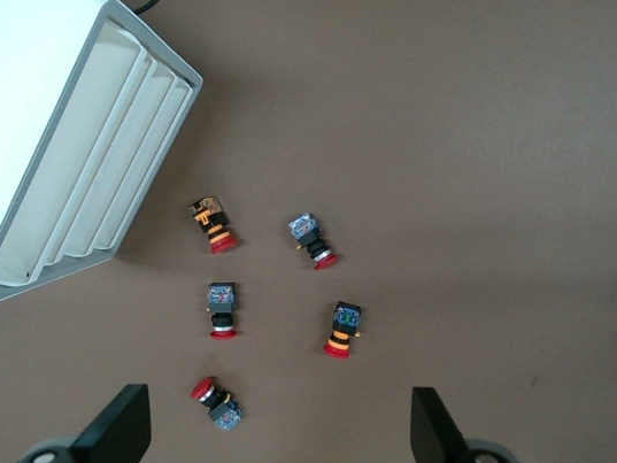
From the viewpoint of this shot, is the point at column 29, row 31 under 15 cm away?
No.
Quick check: how far is the point at column 501, row 271 from the point at column 29, row 31 (cm)? Answer in a sentence.
The vector from the point at column 501, row 271 to the point at column 29, row 31 has a length of 61.5 cm.
So how far is the point at column 128, row 78 from the point at column 469, row 338 (cm)? Answer in a sentence.
The estimated distance from the point at column 469, row 338 to the point at column 128, row 78 is 55.9 cm.
Depth to the point at column 128, row 78, please. Measure in cm. Answer in a sentence.
The depth of the point at column 128, row 78 is 41.9 cm.
Compute the depth of the point at column 581, row 52 in camera coordinates. Measure in cm. Answer in a sentence.
Relative to the camera, the point at column 581, row 52 sits at a depth of 61.2 cm.
I'd like to know the distance between the point at column 203, row 184 and the point at column 203, row 178. Measure in cm. Answer in a sentence.
The estimated distance from the point at column 203, row 178 to the point at column 203, row 184 is 0.8 cm.
What's the range from the camera to the point at column 203, row 184 (cm)? Answer in a sentence.
The photo places the point at column 203, row 184 at a depth of 63.4 cm.
How far away does the point at column 203, row 178 sit from the point where this was shot (cm)? Answer in a sentence.
The point at column 203, row 178 appears at a camera distance of 63.3 cm.
